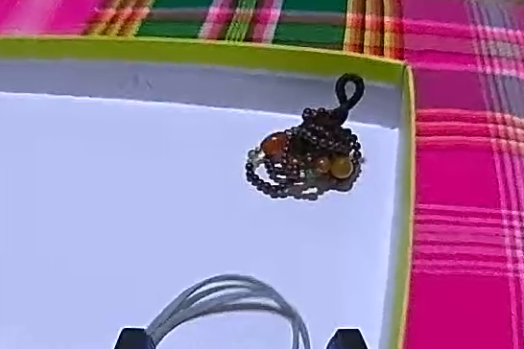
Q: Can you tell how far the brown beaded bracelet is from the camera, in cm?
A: roughly 21.8 centimetres
